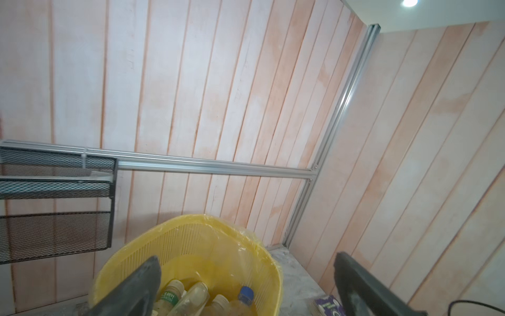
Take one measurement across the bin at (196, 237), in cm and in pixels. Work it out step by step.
True size ~ 28.2 cm
Opposite edges: (110, 257), (280, 268)
Apparent size = sqrt((280 - 110)**2 + (268 - 257)**2) = 170 px
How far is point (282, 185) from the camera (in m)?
0.783
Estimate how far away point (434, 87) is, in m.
0.543
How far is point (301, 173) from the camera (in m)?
0.771
